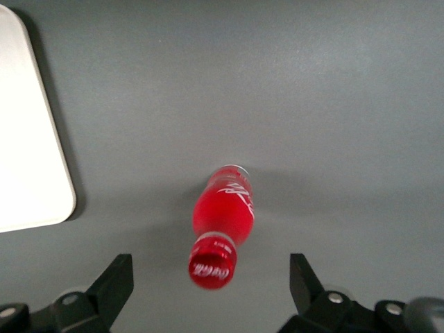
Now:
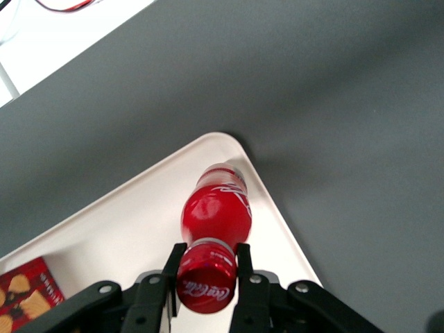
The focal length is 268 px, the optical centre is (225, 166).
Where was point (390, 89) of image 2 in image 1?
[176, 22]
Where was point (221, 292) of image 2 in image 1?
moved
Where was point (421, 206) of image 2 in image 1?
[172, 144]
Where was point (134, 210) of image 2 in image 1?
out of view
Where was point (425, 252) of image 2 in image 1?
[164, 186]
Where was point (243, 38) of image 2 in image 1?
out of view
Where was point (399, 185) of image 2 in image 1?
[158, 118]
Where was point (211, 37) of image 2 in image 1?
out of view
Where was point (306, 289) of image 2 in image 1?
on the gripper
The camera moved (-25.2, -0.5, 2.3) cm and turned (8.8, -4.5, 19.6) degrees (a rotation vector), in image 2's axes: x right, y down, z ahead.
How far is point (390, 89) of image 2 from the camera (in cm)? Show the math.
In image 1: (176, 22)
Lens distortion: small
Without the rotation = (176, 22) rotated by (-8.8, 4.5, -19.6) degrees = (164, 91)
Shift in x = 164 - 390 = -226 px
Pixels from centre = 164 - 225 = -61 px
Depth = (focal length · move right - pixels from centre · move ahead) / shift = (268 · (-25.2) - (-61) · 2.3) / (-226) = (-6753.6 - (-140.3)) / (-226) = -6613.3 / (-226) = 29.3 cm
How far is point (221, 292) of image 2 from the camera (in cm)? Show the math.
In image 1: it moved, so can't triangulate
Depth by eye ≈ 11.6 cm
